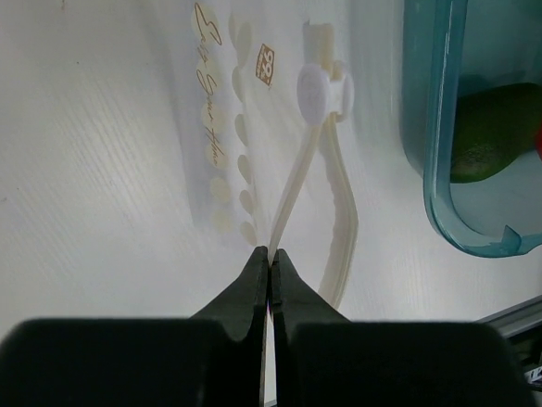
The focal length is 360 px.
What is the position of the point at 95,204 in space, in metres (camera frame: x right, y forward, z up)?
(-0.124, 0.256, -0.001)

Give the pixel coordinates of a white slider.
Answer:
(321, 88)

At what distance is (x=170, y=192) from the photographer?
0.26 meters

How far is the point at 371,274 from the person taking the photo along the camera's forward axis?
342 mm

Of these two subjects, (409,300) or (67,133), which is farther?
(409,300)

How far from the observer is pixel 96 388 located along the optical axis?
29 millimetres

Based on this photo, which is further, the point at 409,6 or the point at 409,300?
the point at 409,300

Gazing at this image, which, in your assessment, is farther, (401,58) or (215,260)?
(215,260)

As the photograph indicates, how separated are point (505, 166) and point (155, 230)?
25.9 cm

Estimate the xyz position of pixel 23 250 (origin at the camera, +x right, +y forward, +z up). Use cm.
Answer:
(-17.8, 25.9, -3.4)

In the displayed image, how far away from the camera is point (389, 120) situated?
0.910 feet

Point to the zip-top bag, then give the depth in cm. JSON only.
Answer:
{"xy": [203, 95], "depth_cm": 24.1}

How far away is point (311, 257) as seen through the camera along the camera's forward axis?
317mm

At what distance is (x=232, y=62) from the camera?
23.6cm

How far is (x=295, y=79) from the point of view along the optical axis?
25.0 centimetres

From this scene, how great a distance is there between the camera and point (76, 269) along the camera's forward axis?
0.27 m

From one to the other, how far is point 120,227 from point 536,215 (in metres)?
0.31

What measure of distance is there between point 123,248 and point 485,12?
318 millimetres

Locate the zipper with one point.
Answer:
(295, 183)

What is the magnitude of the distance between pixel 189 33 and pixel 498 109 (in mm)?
209
